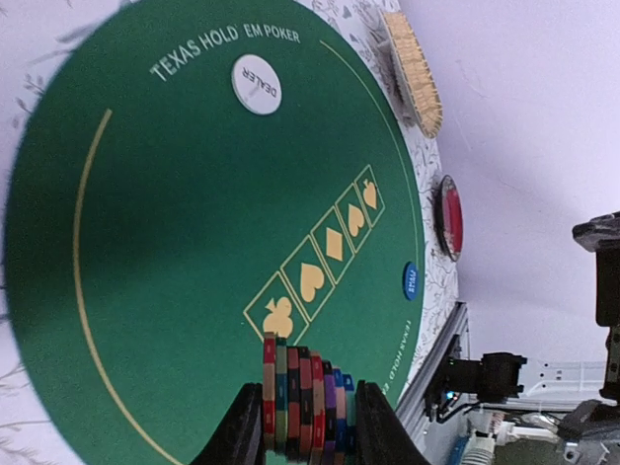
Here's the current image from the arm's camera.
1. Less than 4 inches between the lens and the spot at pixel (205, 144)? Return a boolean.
False
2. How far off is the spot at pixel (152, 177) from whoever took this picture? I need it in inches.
Approx. 6.5 inches.
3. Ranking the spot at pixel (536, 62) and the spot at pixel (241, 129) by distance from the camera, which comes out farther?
The spot at pixel (536, 62).
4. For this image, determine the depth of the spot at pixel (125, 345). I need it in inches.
Approx. 5.7 inches.
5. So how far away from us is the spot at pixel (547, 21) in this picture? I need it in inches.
Approx. 17.7 inches.
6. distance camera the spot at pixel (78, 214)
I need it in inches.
Approx. 5.2 inches.
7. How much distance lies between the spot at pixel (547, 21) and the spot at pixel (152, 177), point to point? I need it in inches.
Approx. 28.5 inches.
